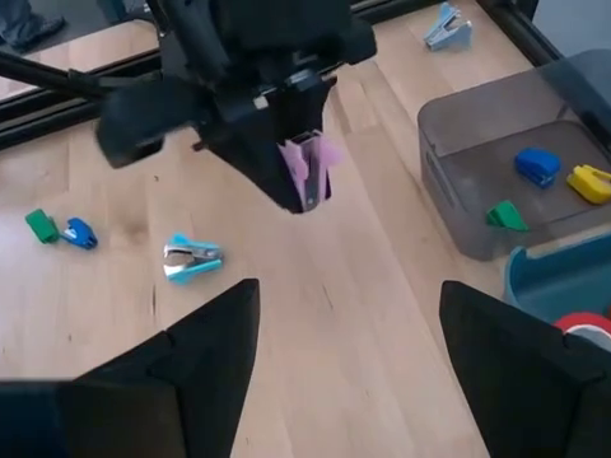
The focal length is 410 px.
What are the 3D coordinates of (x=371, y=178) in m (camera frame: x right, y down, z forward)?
(0.070, -0.053, 0.437)

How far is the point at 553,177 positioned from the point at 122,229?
447 millimetres

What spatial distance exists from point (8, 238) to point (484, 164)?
1.759 ft

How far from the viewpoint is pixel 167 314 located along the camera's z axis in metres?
0.402

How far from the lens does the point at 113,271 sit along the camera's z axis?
0.436 meters

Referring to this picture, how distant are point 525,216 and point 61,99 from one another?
23.08 inches

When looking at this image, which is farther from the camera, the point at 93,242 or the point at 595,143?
the point at 93,242

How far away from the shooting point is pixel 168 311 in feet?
1.325

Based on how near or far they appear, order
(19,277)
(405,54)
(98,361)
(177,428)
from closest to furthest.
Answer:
1. (177,428)
2. (98,361)
3. (19,277)
4. (405,54)

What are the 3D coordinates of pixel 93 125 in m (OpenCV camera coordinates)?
(-0.278, -0.136, 0.546)

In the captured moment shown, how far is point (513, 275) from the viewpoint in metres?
0.306

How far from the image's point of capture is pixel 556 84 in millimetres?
387

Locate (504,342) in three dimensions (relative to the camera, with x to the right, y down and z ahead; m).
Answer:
(0.037, 0.021, 0.076)

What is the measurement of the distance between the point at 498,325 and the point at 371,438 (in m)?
0.286

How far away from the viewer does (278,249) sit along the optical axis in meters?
0.415

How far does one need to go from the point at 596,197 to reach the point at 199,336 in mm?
416

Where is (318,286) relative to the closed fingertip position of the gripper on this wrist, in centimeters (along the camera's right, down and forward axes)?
(0.0, 3.6, 28.1)

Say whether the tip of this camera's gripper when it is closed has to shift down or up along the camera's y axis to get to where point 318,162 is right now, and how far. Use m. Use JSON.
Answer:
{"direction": "up", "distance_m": 0.061}

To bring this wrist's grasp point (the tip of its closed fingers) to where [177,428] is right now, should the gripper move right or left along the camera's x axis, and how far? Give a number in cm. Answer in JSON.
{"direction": "left", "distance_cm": 3.1}

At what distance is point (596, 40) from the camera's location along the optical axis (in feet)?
5.207

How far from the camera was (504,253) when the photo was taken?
362 mm

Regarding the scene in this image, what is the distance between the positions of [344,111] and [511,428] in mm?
450

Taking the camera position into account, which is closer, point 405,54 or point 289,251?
point 289,251

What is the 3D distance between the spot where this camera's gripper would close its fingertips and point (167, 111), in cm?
14.6

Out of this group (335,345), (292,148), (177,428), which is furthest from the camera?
(335,345)

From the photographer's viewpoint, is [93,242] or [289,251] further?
[93,242]

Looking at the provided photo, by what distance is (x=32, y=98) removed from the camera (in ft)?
1.841
